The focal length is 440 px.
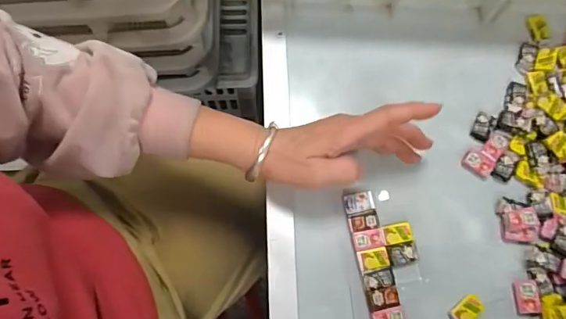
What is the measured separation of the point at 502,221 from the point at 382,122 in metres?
0.155

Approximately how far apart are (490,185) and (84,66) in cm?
36.2

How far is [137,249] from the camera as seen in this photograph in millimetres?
427

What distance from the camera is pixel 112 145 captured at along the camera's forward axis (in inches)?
13.18

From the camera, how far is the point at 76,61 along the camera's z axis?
327 mm

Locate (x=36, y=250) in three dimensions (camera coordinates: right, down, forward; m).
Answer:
(-0.151, 0.056, 0.269)

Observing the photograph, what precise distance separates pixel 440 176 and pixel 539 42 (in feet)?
0.591

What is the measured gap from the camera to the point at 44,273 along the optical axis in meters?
0.269

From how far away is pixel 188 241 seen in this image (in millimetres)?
459

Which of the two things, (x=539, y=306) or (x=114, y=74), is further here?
(x=539, y=306)

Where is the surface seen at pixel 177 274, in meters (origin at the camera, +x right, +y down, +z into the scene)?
(-0.108, 0.118, 0.450)

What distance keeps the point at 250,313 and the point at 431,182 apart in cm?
67.3

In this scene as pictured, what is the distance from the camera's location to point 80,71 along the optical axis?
1.072 ft

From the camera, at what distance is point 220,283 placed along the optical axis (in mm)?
484

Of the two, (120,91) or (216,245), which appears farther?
(216,245)

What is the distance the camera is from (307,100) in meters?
0.454

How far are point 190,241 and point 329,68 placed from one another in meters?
0.230

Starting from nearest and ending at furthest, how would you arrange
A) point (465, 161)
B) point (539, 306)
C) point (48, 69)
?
point (48, 69) → point (539, 306) → point (465, 161)

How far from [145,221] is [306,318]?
0.186m

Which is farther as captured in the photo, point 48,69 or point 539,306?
point 539,306

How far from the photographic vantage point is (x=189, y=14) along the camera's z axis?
0.504 meters

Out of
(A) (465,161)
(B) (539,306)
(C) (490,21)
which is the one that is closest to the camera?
(B) (539,306)

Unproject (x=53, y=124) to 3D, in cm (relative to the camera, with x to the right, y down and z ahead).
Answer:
(-17.2, -2.6, 32.9)
